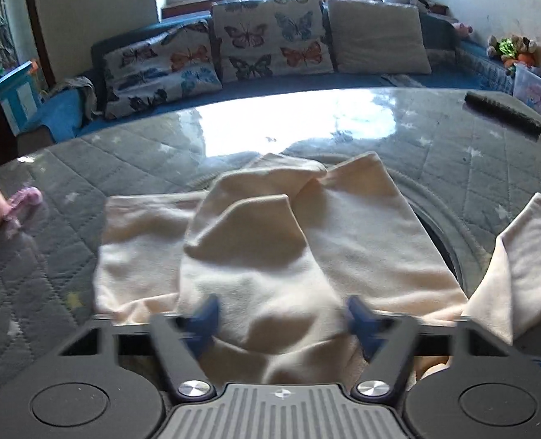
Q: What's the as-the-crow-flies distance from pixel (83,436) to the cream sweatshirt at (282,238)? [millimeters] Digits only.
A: 205
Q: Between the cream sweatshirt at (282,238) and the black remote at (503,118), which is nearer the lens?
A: cream sweatshirt
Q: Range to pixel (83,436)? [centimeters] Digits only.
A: 3.9
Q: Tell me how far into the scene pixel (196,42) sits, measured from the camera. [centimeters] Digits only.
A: 141.5
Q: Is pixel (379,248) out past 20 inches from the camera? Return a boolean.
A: false
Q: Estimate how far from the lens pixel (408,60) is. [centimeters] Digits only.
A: 150.6
